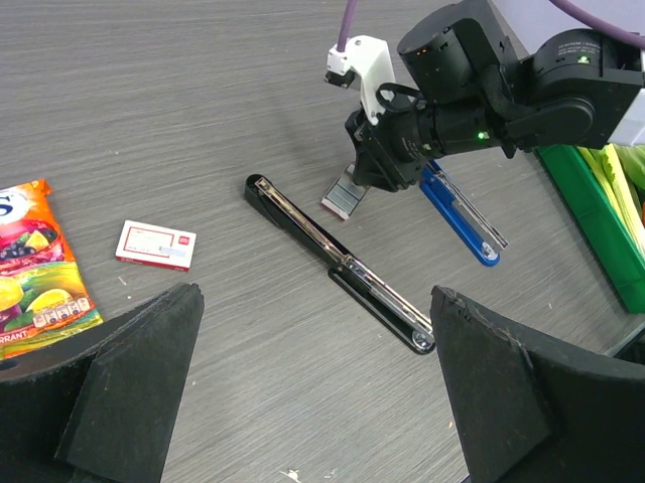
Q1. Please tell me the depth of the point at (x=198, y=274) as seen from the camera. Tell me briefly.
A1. Close to 40.5 centimeters.

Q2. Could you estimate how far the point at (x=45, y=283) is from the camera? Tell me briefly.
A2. About 33.5 centimeters from the camera.

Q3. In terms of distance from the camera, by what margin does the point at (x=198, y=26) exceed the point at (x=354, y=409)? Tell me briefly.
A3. Something like 12.3 centimeters.

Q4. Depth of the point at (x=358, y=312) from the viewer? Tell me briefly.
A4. It's roughly 45.3 centimeters from the lens.

